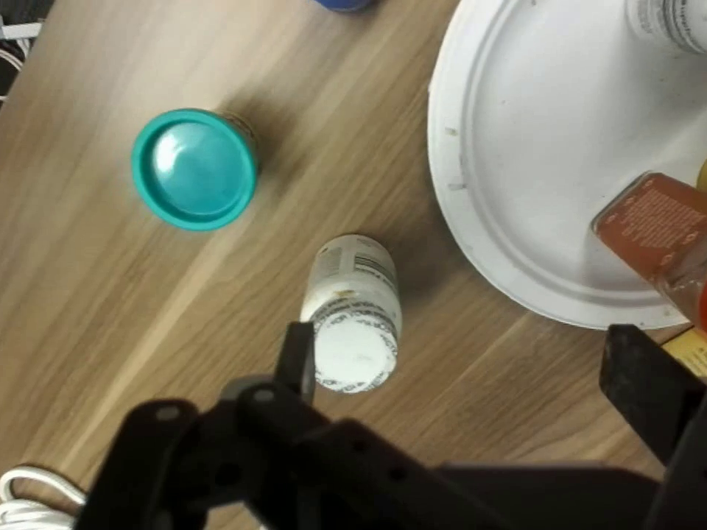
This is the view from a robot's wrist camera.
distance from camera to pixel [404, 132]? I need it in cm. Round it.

~27 cm

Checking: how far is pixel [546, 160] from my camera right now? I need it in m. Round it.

~0.27 m

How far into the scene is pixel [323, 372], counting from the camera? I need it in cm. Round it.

~23 cm

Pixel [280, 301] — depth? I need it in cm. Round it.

~31 cm

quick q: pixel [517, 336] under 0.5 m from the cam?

Yes

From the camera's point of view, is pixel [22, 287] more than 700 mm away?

No

